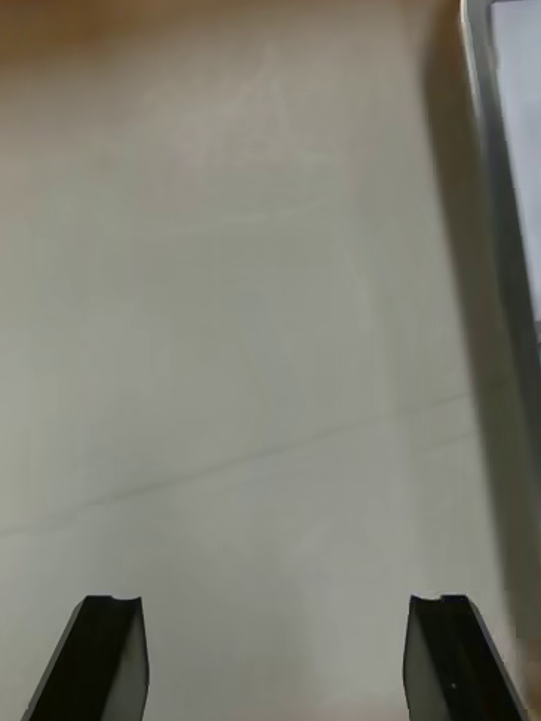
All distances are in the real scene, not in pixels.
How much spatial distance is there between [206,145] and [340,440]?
0.430ft

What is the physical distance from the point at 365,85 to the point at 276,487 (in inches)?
6.61

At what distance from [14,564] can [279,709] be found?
0.130 m

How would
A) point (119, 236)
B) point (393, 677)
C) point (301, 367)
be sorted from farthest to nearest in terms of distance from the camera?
1. point (393, 677)
2. point (301, 367)
3. point (119, 236)

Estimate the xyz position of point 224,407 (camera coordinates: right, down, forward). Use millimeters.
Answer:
(-18, 19, 236)

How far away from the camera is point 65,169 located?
21.4cm

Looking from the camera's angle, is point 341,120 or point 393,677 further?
point 393,677

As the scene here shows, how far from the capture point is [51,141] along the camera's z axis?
0.212 metres

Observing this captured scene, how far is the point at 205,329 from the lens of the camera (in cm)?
23.0

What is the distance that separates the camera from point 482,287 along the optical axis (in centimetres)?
24.7

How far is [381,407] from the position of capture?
0.249 metres

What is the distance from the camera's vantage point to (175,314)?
0.748 feet

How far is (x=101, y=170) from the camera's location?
21.6 centimetres

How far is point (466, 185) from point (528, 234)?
3.5cm

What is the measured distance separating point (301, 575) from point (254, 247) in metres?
0.140

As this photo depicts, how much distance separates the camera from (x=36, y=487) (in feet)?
0.764

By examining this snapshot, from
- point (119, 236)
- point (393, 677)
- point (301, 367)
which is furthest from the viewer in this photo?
point (393, 677)

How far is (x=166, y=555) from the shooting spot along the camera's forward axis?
0.244 metres

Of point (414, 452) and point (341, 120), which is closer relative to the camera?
point (341, 120)

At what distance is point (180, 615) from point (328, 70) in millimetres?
230

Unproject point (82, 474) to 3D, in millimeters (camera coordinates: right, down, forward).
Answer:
(-74, 45, 234)

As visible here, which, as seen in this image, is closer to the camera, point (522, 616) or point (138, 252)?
point (138, 252)

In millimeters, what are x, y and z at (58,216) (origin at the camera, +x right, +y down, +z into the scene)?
(-79, -54, 217)
